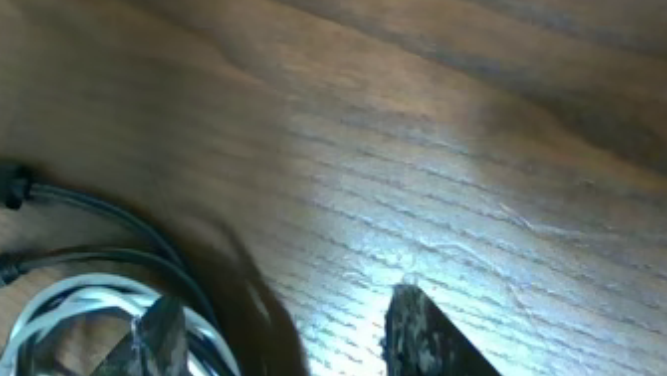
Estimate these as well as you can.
The distance between the lens and the surface at x=628, y=331 is 14 cm.
The distance between the lens and the surface at x=333, y=287 is 16 cm.
The distance between the lens and the surface at x=568, y=60 is 14 cm.
The distance between the lens and the surface at x=303, y=279 is 16 cm.
The distance between the lens and the surface at x=389, y=126 is 15 cm.
